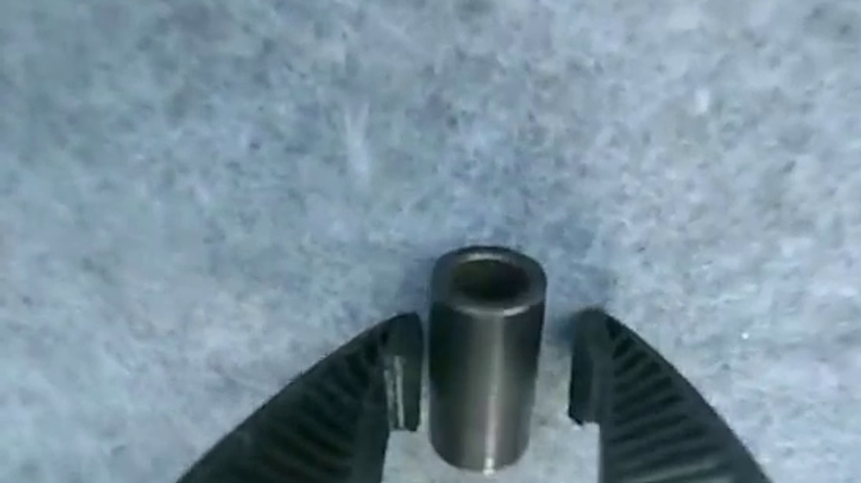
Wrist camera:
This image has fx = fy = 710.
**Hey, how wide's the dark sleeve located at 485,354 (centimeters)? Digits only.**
1.7

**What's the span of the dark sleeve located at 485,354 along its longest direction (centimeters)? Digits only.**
3.8

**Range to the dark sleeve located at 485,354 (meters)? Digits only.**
0.106

